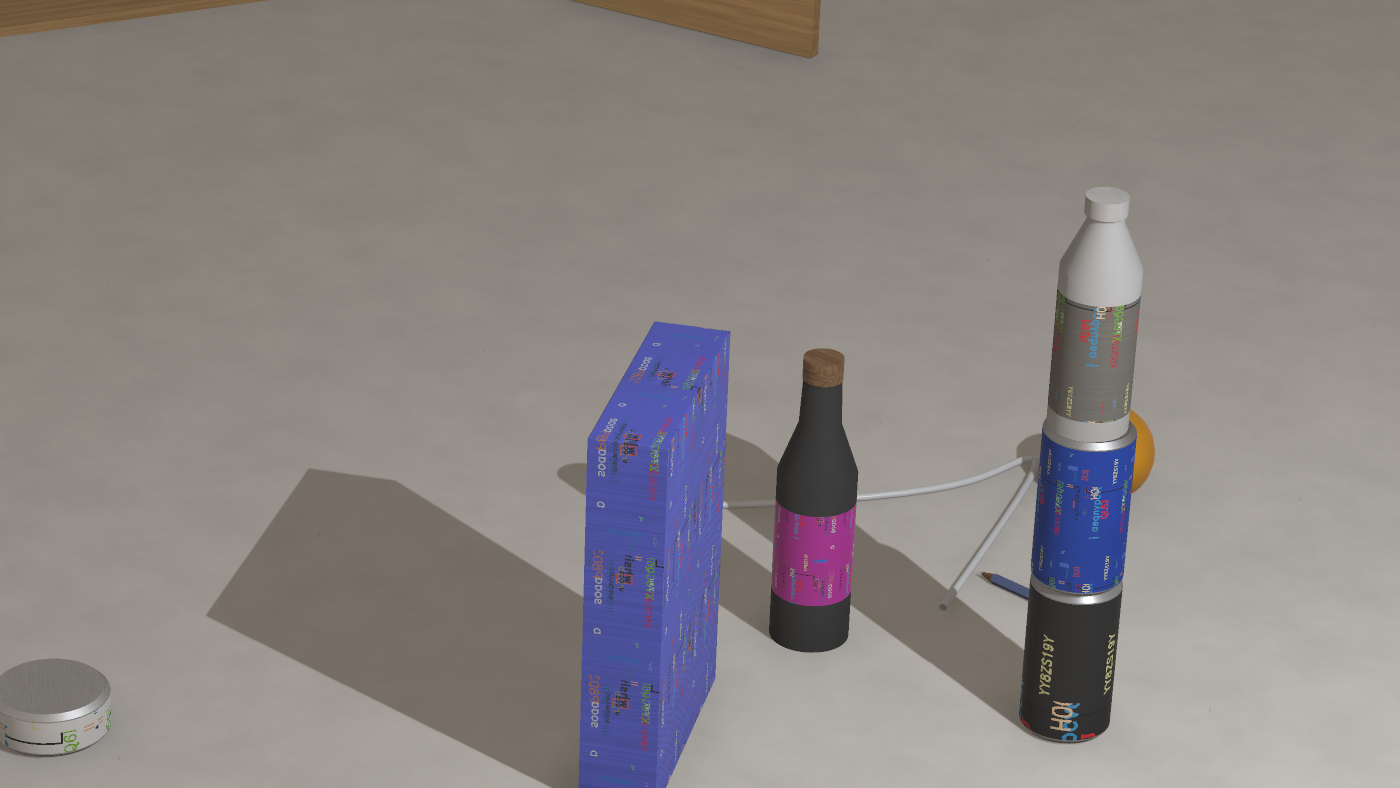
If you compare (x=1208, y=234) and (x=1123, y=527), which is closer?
(x=1123, y=527)

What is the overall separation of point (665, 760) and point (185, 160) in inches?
46.43

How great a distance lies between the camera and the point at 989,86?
3965 mm

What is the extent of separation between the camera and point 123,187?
3664 millimetres

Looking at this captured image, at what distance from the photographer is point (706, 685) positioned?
2871mm

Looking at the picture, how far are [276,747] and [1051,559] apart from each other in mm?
565

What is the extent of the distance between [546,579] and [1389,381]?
0.813 meters

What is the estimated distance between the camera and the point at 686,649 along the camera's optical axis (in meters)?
2.773

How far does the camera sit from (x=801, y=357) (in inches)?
133.59

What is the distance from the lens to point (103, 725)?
279.0cm

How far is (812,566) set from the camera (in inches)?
114.59

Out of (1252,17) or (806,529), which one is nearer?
(806,529)

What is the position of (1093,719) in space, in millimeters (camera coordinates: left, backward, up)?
(-283, -2833, -234)

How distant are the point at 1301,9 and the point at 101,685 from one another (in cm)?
186.0

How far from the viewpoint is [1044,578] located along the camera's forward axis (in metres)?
2.788

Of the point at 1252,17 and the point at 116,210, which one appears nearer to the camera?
the point at 116,210

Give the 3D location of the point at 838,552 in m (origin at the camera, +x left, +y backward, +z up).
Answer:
(-0.102, -2.912, -0.117)
